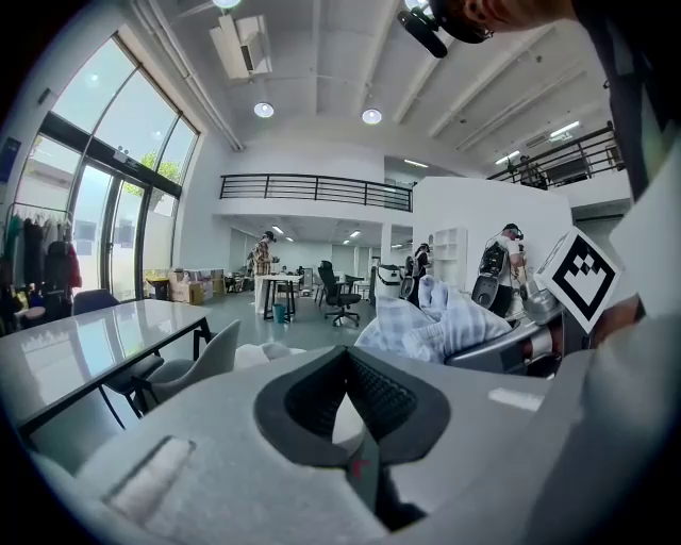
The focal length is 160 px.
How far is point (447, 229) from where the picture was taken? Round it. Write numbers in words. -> Two hundred eighty-six centimetres
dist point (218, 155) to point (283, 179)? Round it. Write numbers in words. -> Two hundred eleven centimetres
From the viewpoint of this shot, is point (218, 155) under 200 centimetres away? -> No
